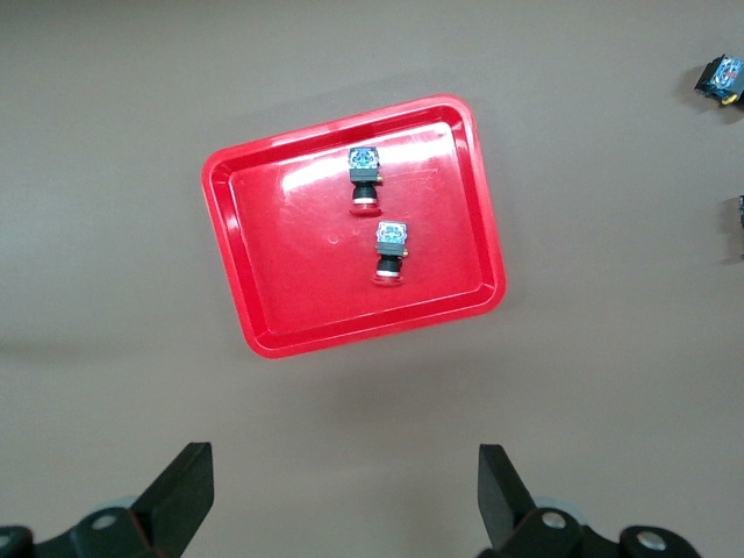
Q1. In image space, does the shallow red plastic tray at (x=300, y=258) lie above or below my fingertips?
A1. above

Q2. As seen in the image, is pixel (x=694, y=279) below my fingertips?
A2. no

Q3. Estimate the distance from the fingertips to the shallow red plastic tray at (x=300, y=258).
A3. 43.2 centimeters

